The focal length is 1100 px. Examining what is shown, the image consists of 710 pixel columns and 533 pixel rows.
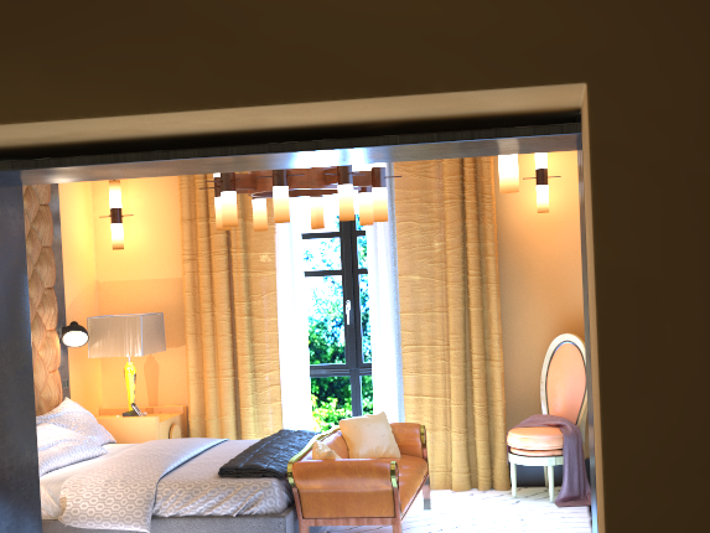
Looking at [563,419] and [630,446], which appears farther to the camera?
[563,419]

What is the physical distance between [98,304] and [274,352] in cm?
152

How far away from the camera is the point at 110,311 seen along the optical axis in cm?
877

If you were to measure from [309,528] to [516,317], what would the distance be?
9.02ft

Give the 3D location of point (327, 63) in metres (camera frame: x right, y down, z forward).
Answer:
(-0.09, -0.65, 3.57)

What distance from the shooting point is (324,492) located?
6.12 metres

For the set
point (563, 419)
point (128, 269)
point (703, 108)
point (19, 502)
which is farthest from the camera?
point (128, 269)

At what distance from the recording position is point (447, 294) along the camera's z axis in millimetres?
8171

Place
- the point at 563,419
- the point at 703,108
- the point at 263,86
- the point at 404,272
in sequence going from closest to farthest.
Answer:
the point at 703,108 → the point at 263,86 → the point at 563,419 → the point at 404,272

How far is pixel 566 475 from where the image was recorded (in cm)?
747

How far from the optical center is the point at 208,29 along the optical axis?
3638 millimetres

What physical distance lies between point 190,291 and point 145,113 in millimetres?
4867

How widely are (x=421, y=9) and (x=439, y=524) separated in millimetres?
4301

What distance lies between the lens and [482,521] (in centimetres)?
705

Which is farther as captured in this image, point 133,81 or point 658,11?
point 133,81

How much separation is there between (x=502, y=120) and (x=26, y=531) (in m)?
2.70

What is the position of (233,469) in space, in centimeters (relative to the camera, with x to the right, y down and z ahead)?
(-68, 114, 617)

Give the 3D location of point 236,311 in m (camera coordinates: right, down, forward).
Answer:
(-0.90, 0.35, 8.37)

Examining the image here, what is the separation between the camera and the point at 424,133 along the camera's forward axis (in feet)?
13.4

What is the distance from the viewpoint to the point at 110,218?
8.54 m

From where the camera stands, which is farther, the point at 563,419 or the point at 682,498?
the point at 563,419

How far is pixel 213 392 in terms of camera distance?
331 inches

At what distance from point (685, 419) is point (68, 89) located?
7.47 ft
